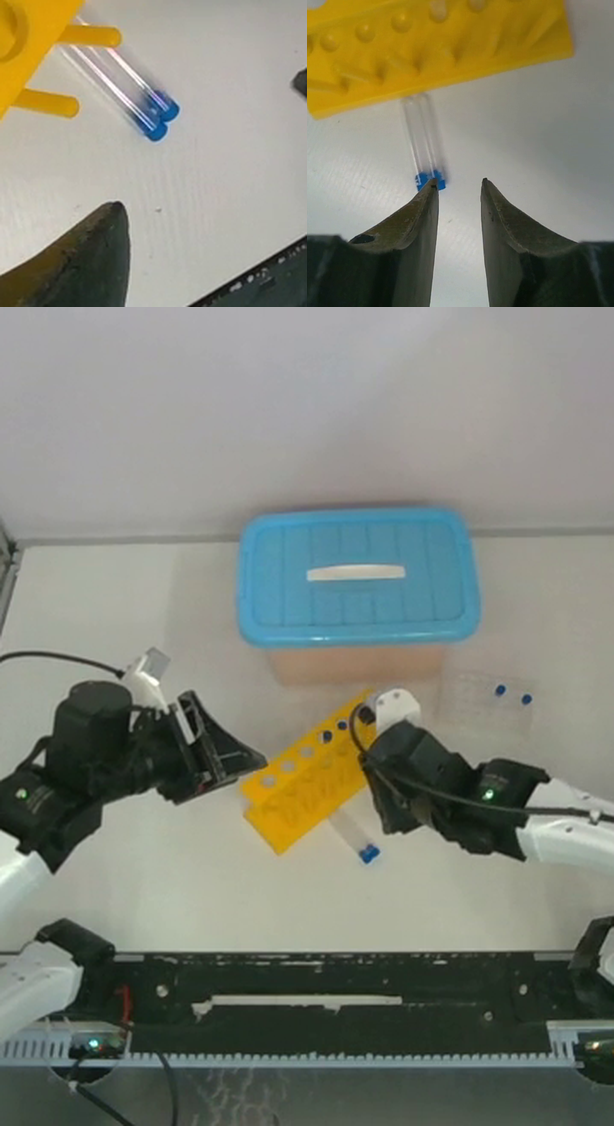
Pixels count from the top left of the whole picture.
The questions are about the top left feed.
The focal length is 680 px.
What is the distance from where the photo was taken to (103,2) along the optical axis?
355 millimetres

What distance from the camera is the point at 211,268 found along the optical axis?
439mm

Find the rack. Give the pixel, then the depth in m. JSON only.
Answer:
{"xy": [38, 7], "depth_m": 0.230}

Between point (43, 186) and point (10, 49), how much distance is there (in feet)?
0.412

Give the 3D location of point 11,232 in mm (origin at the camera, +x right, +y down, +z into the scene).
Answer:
(-66, 37, 340)

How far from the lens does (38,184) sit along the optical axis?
1.133 feet

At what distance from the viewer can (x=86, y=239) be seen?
0.121 meters

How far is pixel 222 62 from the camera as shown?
0.418 metres

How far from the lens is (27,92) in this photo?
27.0 centimetres

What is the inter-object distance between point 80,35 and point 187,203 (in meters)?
0.168

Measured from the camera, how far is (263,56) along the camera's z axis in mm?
443

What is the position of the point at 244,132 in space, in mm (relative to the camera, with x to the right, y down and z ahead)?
(60, -14, 441)

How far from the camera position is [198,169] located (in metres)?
0.419

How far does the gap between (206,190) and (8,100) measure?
21.7 cm
